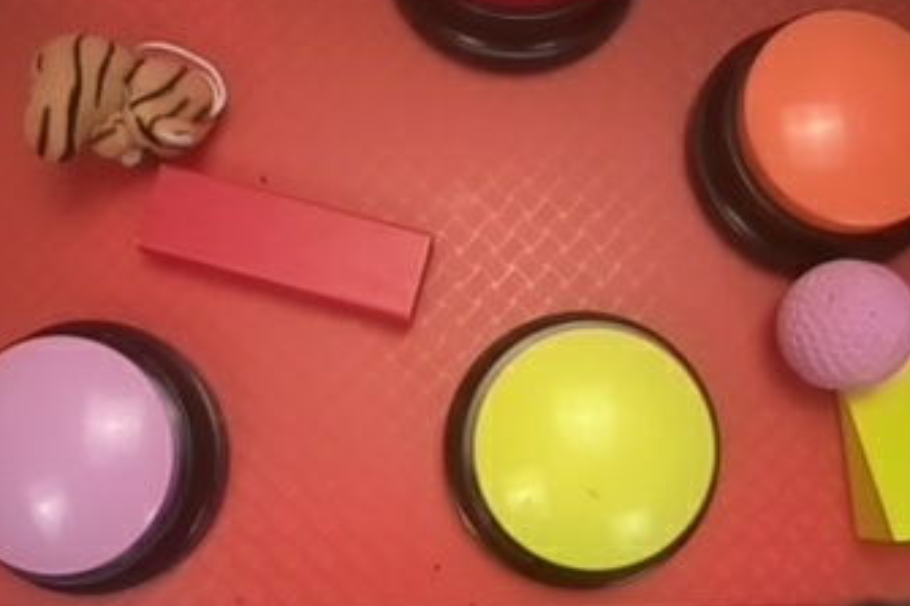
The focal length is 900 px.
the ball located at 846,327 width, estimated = 4.2 centimetres
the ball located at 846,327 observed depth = 26.4 centimetres
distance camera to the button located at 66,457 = 25.6 centimetres
